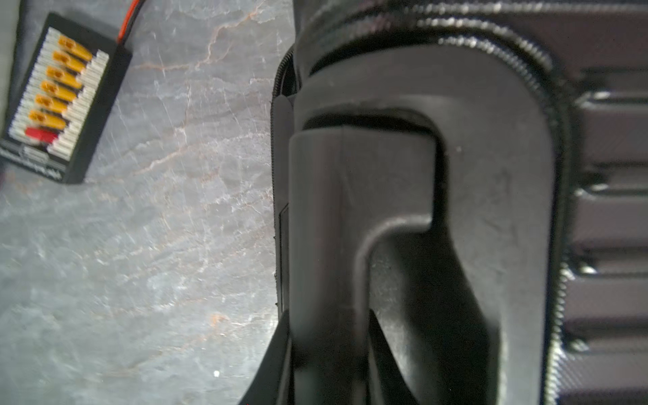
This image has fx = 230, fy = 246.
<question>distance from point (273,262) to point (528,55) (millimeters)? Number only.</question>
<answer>249</answer>
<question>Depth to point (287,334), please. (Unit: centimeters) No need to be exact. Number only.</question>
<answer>8</answer>
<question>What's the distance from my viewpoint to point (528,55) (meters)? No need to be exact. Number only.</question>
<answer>0.06</answer>
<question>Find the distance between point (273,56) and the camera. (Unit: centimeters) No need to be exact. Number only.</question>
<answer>25</answer>
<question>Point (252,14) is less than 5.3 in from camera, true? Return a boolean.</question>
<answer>False</answer>
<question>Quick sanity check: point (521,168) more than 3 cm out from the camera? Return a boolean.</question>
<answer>True</answer>
